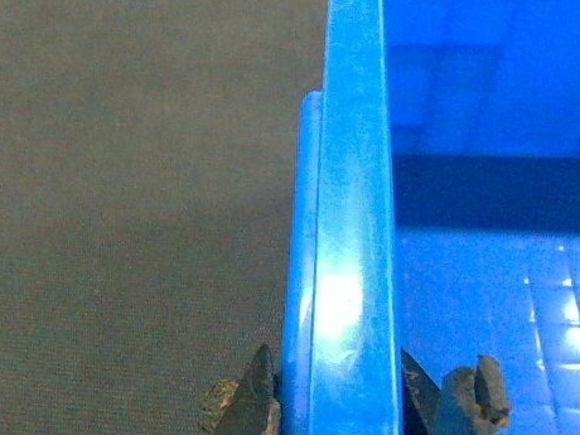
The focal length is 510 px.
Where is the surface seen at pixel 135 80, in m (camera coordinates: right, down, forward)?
(-0.134, -0.119, 0.450)

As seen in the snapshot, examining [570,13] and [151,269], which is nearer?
[570,13]

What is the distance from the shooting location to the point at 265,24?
502 millimetres

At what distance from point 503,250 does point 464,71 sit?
9.6 centimetres

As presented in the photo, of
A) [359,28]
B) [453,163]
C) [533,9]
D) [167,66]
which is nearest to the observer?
[359,28]

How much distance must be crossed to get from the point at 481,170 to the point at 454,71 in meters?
0.068

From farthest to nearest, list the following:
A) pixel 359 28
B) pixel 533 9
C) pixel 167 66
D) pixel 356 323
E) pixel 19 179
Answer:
pixel 167 66 → pixel 19 179 → pixel 533 9 → pixel 359 28 → pixel 356 323

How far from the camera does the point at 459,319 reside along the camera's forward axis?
0.840ft

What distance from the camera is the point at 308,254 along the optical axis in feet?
0.300

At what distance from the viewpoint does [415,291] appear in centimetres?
26.2

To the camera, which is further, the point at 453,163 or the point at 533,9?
the point at 453,163

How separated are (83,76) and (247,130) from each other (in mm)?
169

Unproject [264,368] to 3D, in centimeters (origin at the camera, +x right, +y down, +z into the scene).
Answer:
(-0.4, 2.5, 8.3)

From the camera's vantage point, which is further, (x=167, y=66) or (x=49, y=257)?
(x=167, y=66)

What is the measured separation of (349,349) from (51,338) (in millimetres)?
257

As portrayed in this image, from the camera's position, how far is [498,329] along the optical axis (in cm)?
25.3

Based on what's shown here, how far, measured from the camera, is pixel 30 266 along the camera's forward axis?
320mm

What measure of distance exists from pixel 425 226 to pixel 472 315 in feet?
0.177

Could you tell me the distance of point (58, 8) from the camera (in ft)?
1.765

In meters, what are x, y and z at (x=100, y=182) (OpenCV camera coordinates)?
(-0.136, -0.025, 0.368)

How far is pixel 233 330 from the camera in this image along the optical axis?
0.931 ft

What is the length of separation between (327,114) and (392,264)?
3.7cm

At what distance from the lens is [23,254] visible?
0.327m
